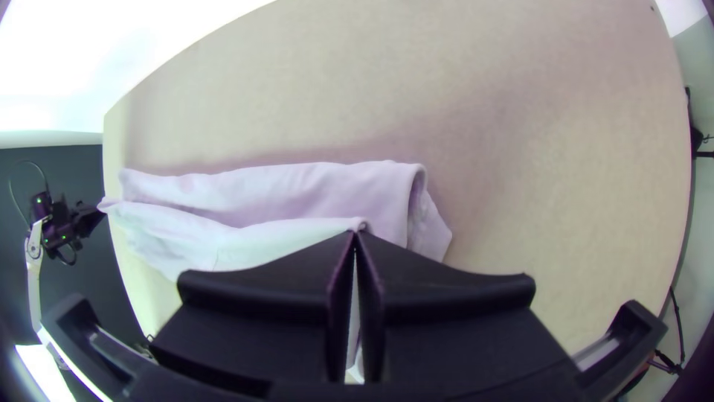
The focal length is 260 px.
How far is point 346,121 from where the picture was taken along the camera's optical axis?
20.2 cm

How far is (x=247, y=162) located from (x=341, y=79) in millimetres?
124

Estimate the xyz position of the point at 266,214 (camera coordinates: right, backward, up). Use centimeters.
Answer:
(-7.3, -20.0, -3.7)

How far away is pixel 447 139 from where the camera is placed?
0.575 feet

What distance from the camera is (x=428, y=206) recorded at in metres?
0.169

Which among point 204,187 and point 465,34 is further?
point 204,187

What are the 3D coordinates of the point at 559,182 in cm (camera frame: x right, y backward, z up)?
(15.2, -14.6, -0.9)

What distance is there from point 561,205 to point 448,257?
0.328ft

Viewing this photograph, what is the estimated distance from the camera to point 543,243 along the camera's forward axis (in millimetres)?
152

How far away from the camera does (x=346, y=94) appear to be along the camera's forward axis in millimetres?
200

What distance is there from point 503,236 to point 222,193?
24.2cm

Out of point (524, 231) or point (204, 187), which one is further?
point (204, 187)

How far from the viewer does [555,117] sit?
0.472ft

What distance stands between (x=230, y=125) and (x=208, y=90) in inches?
2.57

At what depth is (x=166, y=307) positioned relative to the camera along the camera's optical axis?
1.200 ft

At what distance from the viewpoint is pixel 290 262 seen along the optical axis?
61mm
